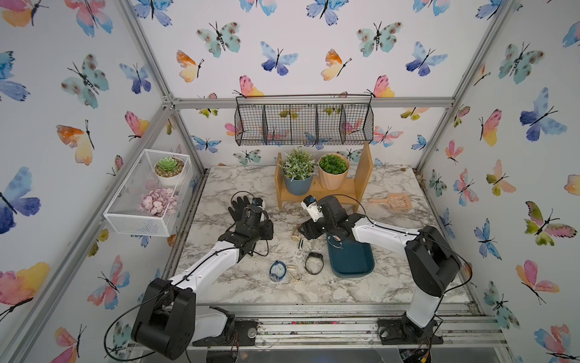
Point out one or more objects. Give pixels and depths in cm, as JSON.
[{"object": "blue round watch", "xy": [278, 269], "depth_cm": 89.0}, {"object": "black digital watch", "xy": [315, 254], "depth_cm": 87.4}, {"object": "green leafy plant", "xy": [297, 165], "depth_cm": 90.6}, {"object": "dark teal storage box", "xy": [359, 261], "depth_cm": 89.7}, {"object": "aluminium frame post", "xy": [172, 108], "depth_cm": 94.7}, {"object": "blue plant pot", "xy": [299, 187], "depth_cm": 104.4}]
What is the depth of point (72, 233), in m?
0.55
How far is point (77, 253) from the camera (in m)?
0.52
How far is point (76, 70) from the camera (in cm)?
59.3
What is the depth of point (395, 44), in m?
0.81
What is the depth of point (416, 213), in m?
1.06
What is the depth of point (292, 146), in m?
0.96
